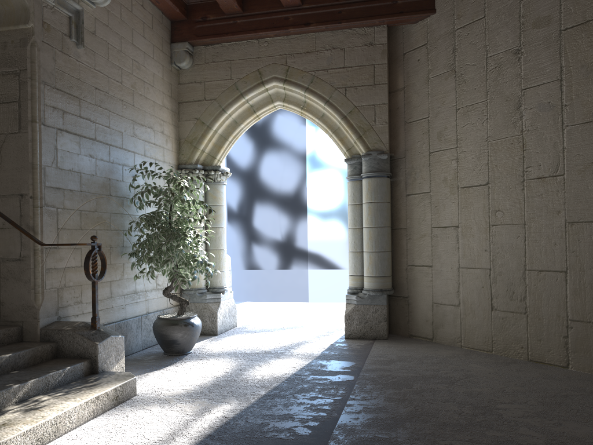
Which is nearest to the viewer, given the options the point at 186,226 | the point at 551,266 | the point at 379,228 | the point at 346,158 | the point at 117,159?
the point at 551,266

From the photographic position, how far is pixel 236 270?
11.6 meters

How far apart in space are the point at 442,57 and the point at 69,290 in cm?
359

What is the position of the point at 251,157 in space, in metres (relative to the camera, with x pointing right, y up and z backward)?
(-0.63, 1.22, -7.06)

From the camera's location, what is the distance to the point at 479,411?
8.94 ft

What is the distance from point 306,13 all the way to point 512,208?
2615 millimetres

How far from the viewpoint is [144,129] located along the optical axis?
15.1ft

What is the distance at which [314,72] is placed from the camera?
495cm

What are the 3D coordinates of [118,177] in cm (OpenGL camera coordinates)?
(-146, 57, -419)

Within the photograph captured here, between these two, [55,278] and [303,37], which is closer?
[55,278]

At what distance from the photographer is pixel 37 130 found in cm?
331

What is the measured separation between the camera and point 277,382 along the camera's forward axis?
11.0 ft

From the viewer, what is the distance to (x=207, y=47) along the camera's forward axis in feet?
17.0

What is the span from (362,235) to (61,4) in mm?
3109

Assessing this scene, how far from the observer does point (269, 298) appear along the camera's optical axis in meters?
11.4

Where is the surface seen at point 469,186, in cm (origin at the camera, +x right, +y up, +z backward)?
(145, 50, -427)

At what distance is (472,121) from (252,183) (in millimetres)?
3489

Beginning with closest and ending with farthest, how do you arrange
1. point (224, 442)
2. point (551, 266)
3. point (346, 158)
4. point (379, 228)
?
1. point (224, 442)
2. point (551, 266)
3. point (379, 228)
4. point (346, 158)

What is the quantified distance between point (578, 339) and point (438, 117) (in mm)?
2160

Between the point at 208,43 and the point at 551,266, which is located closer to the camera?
the point at 551,266

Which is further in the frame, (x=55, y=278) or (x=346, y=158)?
(x=346, y=158)

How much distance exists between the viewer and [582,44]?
347 cm

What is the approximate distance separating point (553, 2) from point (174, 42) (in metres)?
3.40
